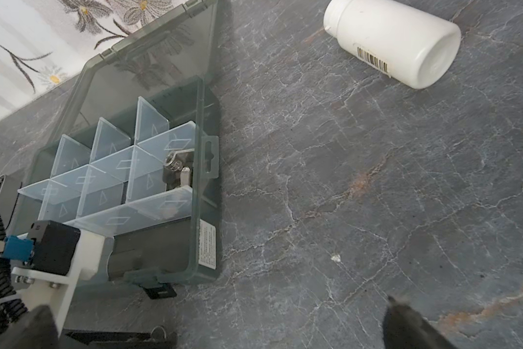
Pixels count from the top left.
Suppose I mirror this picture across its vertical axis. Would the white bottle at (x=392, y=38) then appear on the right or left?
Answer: left
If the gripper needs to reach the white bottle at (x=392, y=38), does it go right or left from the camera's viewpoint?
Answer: right
